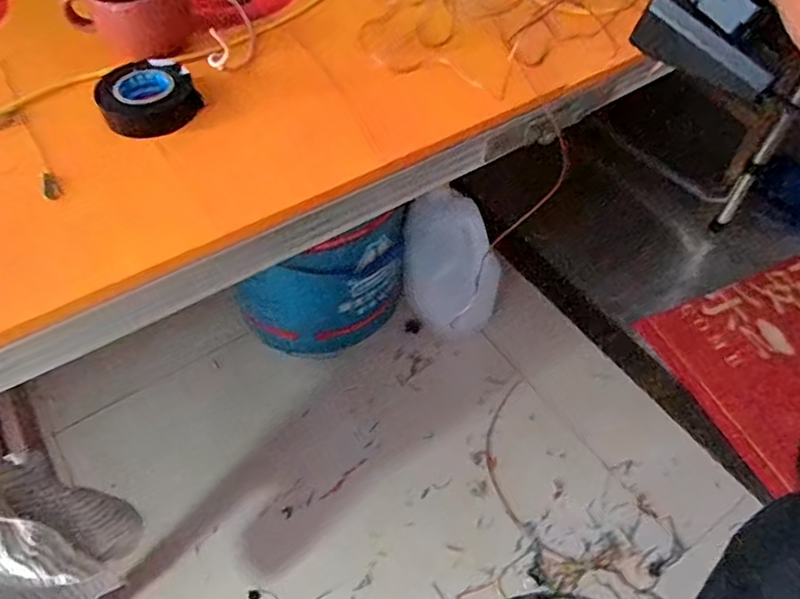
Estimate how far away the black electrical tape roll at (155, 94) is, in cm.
38.9
